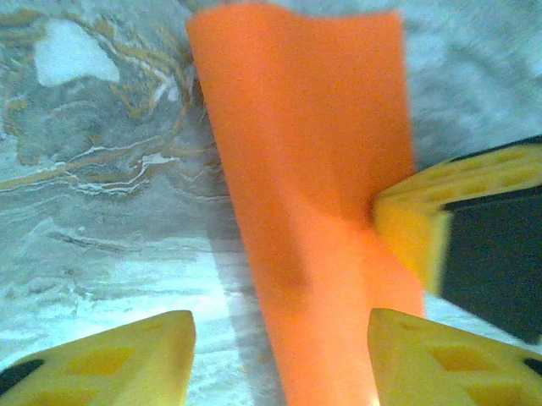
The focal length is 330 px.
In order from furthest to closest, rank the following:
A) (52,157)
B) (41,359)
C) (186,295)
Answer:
(186,295)
(52,157)
(41,359)

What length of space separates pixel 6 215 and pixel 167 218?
46 mm

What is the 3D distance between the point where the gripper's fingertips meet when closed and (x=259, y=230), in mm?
36

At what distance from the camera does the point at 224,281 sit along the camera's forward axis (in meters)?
0.127

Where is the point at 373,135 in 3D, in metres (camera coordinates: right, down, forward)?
(0.040, -0.028, 0.136)

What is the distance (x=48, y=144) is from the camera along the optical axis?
0.321 feet

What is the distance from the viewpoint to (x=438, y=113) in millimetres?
150

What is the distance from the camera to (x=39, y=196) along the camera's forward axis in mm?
99

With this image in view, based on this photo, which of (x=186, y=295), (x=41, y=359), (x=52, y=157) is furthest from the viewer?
(x=186, y=295)

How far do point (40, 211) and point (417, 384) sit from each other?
110mm

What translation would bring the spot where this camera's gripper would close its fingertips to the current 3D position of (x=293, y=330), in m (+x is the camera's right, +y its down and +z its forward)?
(0.006, 0.016, 0.041)

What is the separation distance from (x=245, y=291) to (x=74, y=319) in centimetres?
5.9

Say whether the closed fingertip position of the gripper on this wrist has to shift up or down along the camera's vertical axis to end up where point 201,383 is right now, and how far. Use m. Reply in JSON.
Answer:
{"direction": "down", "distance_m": 0.037}

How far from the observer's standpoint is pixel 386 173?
142mm

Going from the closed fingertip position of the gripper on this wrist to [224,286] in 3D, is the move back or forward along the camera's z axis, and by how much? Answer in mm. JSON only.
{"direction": "forward", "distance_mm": 34}

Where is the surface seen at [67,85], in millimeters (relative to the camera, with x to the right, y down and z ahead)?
(-61, -35, 97)

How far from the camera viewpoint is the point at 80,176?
10.2cm

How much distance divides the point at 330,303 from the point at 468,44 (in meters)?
0.131

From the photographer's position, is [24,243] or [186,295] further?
[186,295]

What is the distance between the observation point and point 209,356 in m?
0.130

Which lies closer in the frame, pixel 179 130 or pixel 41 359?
pixel 41 359

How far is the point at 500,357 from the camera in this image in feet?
0.209

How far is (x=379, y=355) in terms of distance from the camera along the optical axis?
0.083 metres

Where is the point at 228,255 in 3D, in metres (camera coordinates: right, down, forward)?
(-0.018, 0.019, 0.125)

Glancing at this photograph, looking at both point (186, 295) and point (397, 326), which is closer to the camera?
point (397, 326)

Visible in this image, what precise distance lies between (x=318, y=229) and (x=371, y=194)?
3.1cm
